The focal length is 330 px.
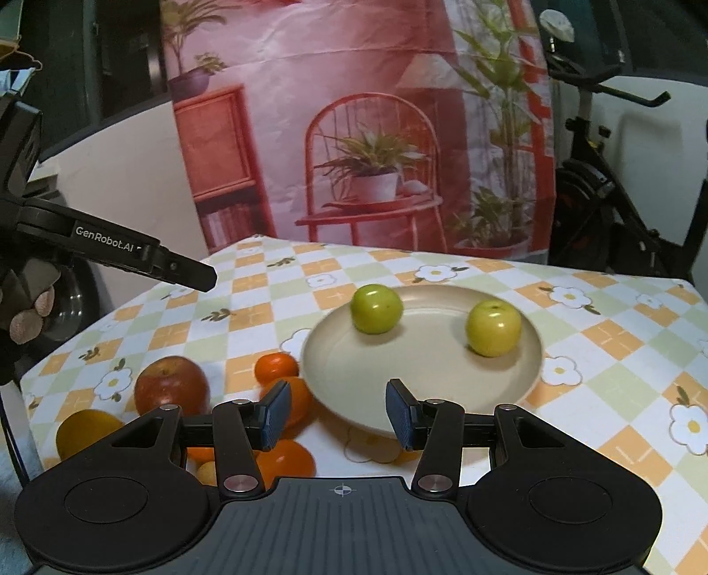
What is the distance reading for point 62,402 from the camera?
10.92 inches

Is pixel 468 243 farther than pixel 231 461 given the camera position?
Yes

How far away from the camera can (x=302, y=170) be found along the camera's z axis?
34.15 inches

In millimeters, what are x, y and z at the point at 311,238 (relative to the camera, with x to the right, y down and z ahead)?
(-83, -211, 969)

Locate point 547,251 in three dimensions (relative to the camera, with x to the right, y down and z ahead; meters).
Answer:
(0.836, -0.235, 1.125)

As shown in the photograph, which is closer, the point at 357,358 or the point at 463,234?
the point at 357,358

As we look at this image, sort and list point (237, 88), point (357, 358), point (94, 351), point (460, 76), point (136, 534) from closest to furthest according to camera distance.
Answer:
point (136, 534), point (357, 358), point (94, 351), point (237, 88), point (460, 76)

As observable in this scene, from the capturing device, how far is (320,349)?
288 millimetres

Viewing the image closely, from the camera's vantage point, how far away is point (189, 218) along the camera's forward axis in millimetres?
1125

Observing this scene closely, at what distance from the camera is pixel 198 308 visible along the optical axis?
436 mm

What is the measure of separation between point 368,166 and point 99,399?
86.9cm

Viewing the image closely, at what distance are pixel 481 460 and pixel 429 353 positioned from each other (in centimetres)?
11.7

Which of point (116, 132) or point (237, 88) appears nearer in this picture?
point (237, 88)

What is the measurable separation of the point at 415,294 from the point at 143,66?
4.892ft

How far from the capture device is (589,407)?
0.604 feet

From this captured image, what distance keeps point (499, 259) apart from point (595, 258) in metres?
0.407

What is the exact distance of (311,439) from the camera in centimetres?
21.8

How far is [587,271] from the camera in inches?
14.44

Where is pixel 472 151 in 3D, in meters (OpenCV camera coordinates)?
(0.428, -0.507, 0.914)

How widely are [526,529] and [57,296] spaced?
4.863 ft

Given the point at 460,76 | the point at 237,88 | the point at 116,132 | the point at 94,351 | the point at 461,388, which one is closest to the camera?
the point at 461,388

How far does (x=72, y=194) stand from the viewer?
0.965 meters

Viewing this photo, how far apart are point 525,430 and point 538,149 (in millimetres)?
1235
